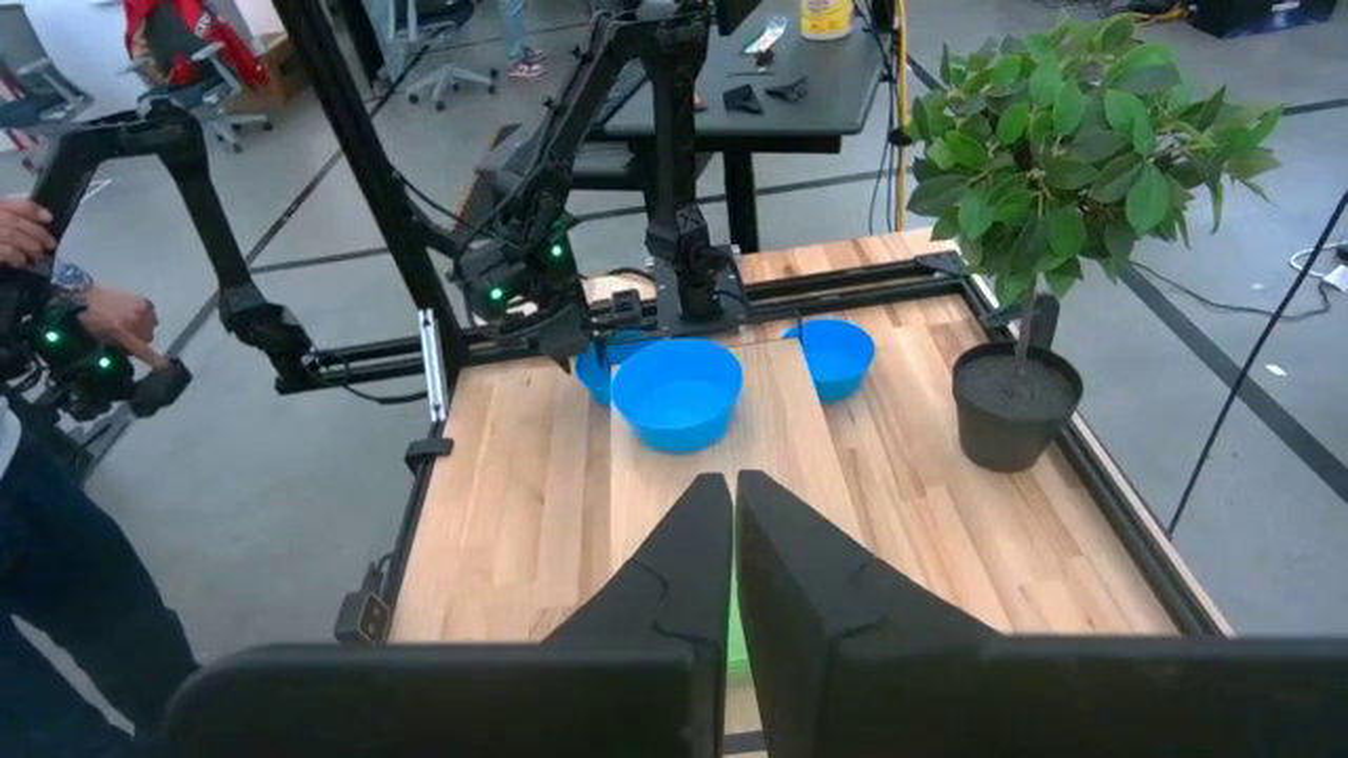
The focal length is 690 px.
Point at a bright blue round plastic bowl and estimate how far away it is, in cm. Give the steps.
Location: (681, 380)
Edges: (613, 395), (738, 395)
Size in the image = 738 - 613 = 125 px
True size ≈ 11.1 cm
Distance from the camera = focal length · true size / size in the image = 690 · 11.1 / 125 = 61.3 cm
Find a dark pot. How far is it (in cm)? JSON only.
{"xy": [1007, 434], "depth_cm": 66.8}
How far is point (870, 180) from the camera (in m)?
2.86
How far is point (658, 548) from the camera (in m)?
0.08
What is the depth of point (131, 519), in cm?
206.2
